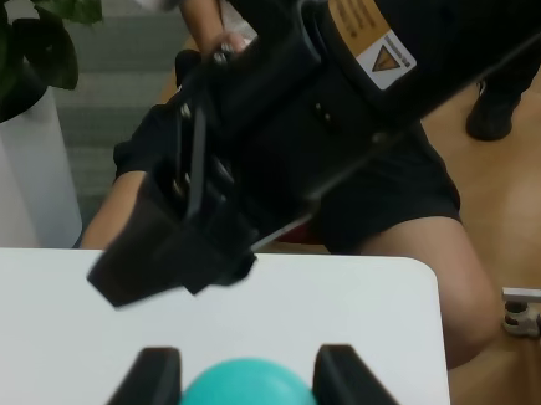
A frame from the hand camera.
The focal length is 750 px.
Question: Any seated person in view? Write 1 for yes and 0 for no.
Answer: 1

